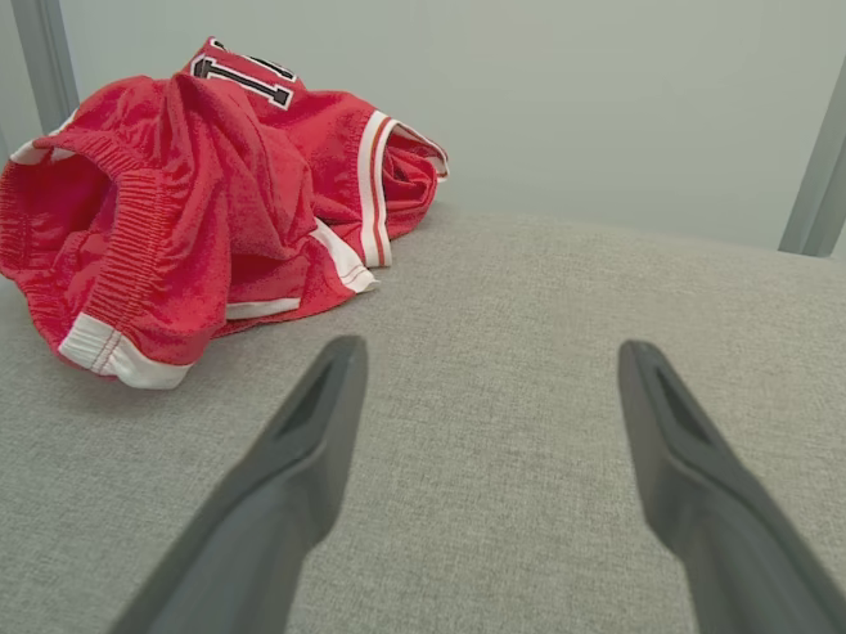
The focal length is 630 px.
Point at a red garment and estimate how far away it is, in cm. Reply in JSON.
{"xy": [202, 217], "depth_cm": 26.6}
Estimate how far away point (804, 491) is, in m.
0.256
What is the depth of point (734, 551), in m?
0.068
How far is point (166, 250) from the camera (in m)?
0.251
